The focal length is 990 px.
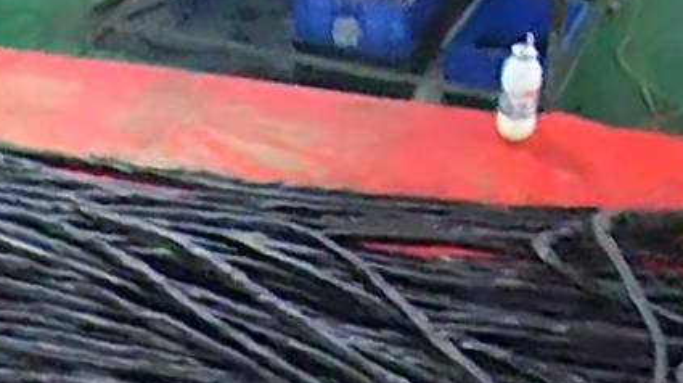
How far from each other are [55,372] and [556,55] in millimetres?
2133

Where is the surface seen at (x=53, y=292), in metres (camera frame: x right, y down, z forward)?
(-0.336, 0.117, 1.145)

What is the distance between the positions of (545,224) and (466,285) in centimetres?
15.8

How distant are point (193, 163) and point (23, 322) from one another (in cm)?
45.5

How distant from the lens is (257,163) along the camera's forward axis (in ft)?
4.91

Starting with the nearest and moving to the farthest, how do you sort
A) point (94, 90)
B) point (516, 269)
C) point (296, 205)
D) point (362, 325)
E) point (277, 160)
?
point (362, 325) < point (516, 269) < point (296, 205) < point (277, 160) < point (94, 90)

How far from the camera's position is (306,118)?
1545 mm

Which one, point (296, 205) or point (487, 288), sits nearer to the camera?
point (487, 288)

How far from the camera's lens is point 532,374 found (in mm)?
1033

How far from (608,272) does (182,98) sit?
80.7 cm

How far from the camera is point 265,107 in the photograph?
1581mm

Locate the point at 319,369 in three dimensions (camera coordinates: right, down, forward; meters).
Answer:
(-0.024, 0.187, 1.041)

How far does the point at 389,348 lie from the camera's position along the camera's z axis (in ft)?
3.47

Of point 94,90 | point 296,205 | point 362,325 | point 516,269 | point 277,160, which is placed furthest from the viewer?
point 94,90

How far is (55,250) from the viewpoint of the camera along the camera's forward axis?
1.18m

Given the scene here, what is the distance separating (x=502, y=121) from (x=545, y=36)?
4.718 ft

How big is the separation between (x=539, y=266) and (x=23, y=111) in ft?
3.16

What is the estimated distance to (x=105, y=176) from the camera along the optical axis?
1.39 metres

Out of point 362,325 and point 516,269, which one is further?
point 516,269

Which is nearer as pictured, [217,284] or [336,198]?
[217,284]

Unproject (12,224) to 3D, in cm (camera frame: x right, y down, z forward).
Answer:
(-40.8, 4.1, 121.4)

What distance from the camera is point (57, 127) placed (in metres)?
1.69

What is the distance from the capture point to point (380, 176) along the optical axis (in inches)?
57.49
